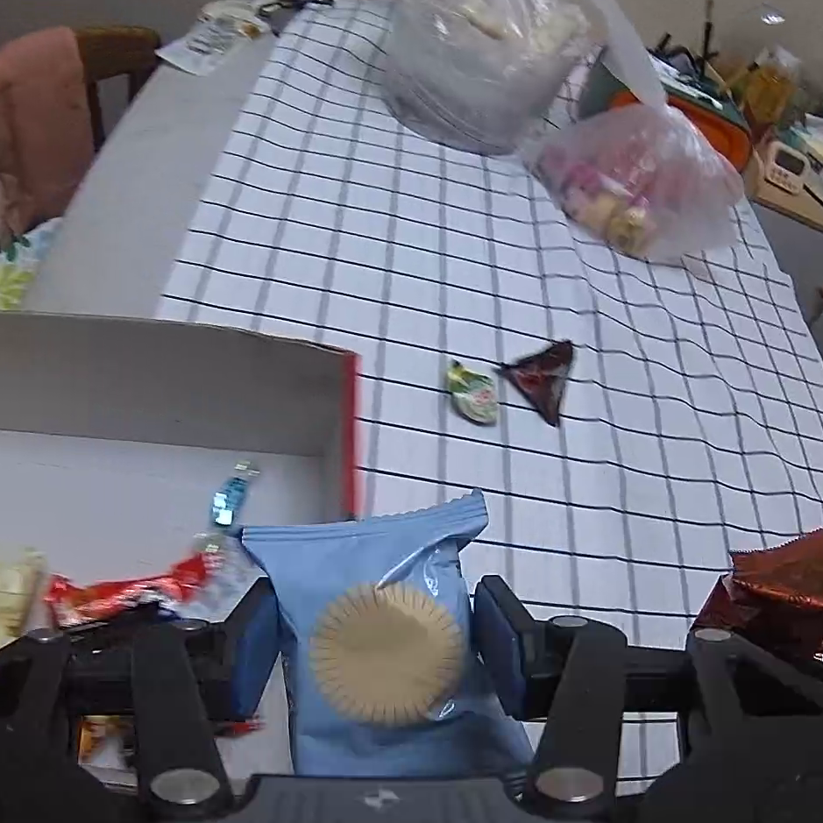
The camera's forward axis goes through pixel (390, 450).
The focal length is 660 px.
Compute the position of the yellow round snack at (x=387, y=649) relative to the camera in inches. Axis convention: x right, y down, z forward. -> (0.1, 1.8, 5.4)
Locate the blue biscuit packet in 3D relative to the camera. Output x, y, z in inches, where the axes are x right, y down, z forward. -> (-0.6, 1.1, 5.9)
